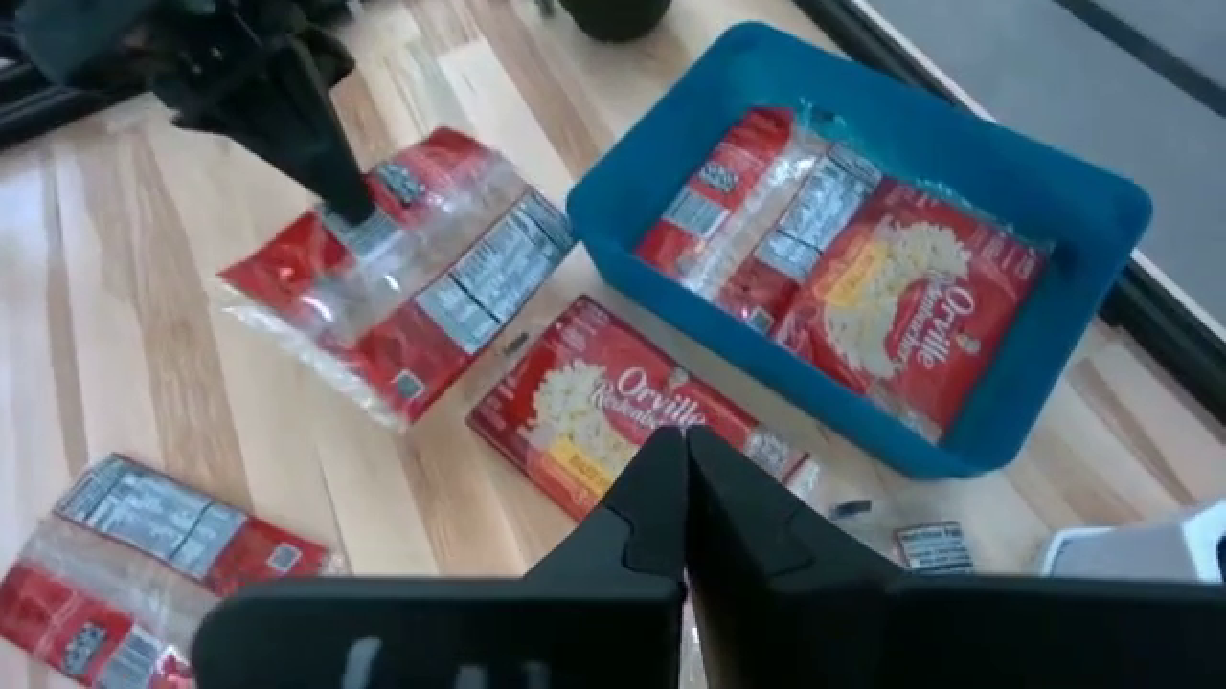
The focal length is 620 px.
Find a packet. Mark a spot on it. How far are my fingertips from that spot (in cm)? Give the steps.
Where the fingertips would meet: at (677, 453), depth ≈ 10.9 cm
Packet: at (385, 295), depth ≈ 30.0 cm
Ahead = object depth - fingertip depth = 30.0 - 10.9 = 19.1 cm
Right of the fingertips ≈ -12.3 cm
Down from the fingertips ≈ -4.4 cm
Distance = √(ahead² + right² + down²) = √(19.1² + (-12.3)² + (-4.4)²) = 23.1 cm
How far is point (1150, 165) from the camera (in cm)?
140.3
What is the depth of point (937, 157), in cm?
37.6
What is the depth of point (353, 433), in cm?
37.1
